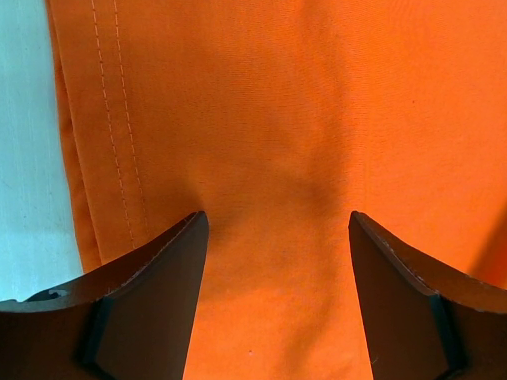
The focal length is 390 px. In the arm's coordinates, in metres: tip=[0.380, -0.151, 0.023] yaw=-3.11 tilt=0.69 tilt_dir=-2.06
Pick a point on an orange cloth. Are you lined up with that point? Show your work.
Orange cloth: at (277, 81)
Going straight down, the gripper lands at: (265, 208)
Gap right in the image ≈ 0.006 m
Gap up in the image ≈ 0.051 m
Image right, in the arm's axes = (cos(yaw), sin(yaw)) = (cos(-3.11), sin(-3.11)) = (-1.000, -0.032)
Image up, in the arm's axes = (-sin(yaw), cos(yaw)) = (0.032, -1.000)
Move = gap right × image right + gap up × image up = 0.006 × (-1.000, -0.032) + 0.051 × (0.032, -1.000) = (-0.004, -0.051) m
Target = tip + move = (0.380, -0.151) + (-0.004, -0.051) = (0.376, -0.202) m
Distance to move = √((-0.004)² + (-0.051)²) = 0.051 m
Lined up (within 0.02 m)? 0.051 ≥ 0.02, so no
